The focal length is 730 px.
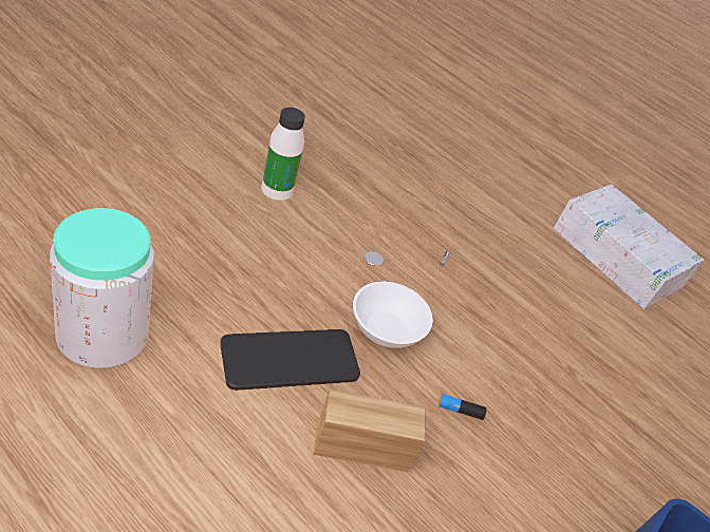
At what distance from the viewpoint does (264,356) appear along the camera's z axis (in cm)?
76.3

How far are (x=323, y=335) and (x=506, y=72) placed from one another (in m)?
0.796

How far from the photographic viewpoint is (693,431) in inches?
33.11

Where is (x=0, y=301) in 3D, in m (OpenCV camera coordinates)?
(-0.356, 0.036, 0.746)

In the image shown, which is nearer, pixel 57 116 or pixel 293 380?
pixel 293 380

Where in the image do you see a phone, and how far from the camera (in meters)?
(287, 359), 0.767 meters

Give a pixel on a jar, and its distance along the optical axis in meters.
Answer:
(101, 286), 0.635 meters

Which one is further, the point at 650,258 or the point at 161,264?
the point at 650,258

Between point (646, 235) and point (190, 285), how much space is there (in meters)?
0.616

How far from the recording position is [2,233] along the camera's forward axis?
80.9 centimetres

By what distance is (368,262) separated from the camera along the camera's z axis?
2.991ft

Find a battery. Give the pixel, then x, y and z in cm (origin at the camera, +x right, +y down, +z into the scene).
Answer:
(462, 406), at (11.3, 14.9, 77.1)

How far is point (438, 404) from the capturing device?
77.6 cm

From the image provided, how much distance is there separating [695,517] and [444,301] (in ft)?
1.174

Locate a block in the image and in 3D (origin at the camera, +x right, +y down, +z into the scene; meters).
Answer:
[370,431], at (0.014, 0.151, 0.669)

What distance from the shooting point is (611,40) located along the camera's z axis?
161.6cm

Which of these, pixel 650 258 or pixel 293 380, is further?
pixel 650 258

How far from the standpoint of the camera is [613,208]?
1.031 metres

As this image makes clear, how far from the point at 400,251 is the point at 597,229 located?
0.922ft

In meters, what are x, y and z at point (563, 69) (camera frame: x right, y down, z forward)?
(0.417, -0.393, 1.451)

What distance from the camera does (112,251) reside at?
641 millimetres
